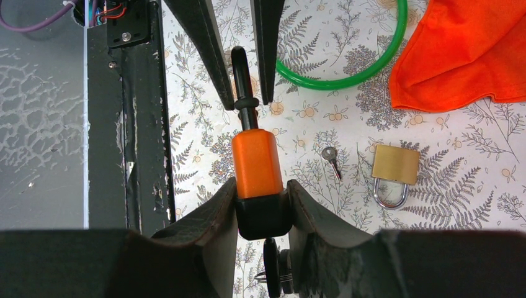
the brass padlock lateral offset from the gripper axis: Right by 5.8 inches
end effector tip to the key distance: 8.0 inches
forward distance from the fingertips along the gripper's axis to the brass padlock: 3.9 inches
